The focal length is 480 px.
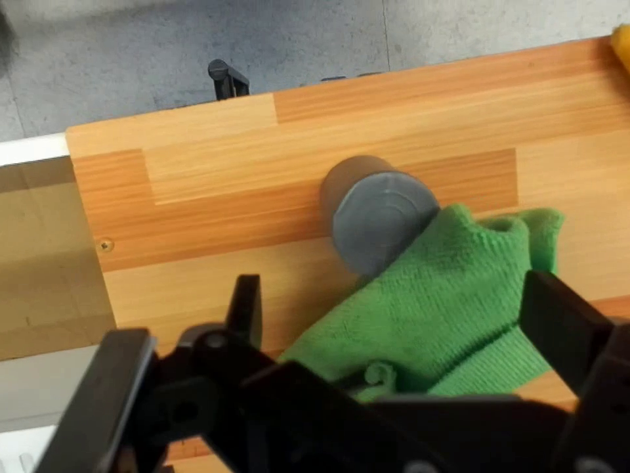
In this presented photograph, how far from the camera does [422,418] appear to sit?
0.296ft

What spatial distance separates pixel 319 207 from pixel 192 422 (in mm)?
154

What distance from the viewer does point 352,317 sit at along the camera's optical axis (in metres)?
0.210

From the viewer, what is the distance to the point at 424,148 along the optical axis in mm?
246

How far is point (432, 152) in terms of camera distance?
24.6 cm

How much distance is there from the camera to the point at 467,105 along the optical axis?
0.240 metres

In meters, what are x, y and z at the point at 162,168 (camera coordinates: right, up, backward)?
(-0.078, 0.035, -0.246)

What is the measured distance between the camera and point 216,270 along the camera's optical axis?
26.0 centimetres

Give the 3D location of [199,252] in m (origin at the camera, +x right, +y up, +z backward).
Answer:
(-0.062, -0.009, -0.258)

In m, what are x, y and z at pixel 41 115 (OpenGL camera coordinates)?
(-0.433, 0.192, -0.759)

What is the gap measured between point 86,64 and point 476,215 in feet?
2.310

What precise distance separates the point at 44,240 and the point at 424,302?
0.281 m

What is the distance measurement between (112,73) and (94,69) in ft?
0.093

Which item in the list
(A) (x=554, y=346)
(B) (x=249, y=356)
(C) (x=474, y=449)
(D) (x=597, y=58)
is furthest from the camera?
(D) (x=597, y=58)

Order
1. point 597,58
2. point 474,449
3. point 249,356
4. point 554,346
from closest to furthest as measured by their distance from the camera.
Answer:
point 474,449 < point 249,356 < point 554,346 < point 597,58

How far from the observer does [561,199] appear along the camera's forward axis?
0.254m

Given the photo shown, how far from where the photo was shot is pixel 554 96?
9.42 inches

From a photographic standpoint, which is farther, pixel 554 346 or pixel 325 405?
pixel 554 346

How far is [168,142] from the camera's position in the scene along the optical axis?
243 mm

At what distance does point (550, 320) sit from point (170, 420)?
10.9 centimetres

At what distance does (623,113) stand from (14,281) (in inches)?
15.84

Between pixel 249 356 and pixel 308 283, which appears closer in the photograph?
pixel 249 356

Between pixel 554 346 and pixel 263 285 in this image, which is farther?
pixel 263 285
